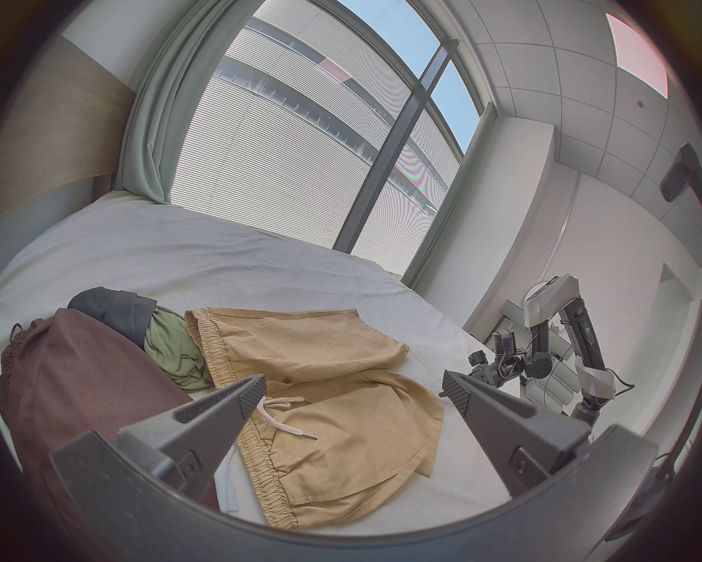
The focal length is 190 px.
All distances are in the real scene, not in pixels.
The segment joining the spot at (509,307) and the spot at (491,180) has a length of 4.8 feet.
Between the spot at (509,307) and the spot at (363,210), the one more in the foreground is the spot at (363,210).
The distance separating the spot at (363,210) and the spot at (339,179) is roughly 1.0 feet.
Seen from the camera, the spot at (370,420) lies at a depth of 0.9 feet.
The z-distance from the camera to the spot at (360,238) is 5.4 feet.
